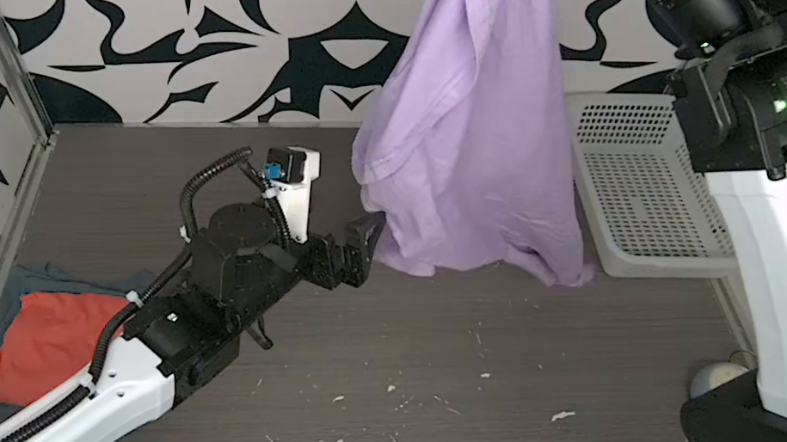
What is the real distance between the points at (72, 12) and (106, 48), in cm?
8.4
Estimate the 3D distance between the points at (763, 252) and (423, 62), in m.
0.27
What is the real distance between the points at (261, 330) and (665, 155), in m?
0.87
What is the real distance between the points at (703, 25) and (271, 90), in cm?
87.9
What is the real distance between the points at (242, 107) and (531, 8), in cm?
79.2
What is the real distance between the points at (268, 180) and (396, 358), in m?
0.43
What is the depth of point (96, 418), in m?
0.49
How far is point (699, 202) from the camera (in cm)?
110.3
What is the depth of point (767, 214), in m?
0.42
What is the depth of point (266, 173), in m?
0.61
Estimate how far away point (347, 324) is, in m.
0.97
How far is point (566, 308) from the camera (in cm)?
94.5
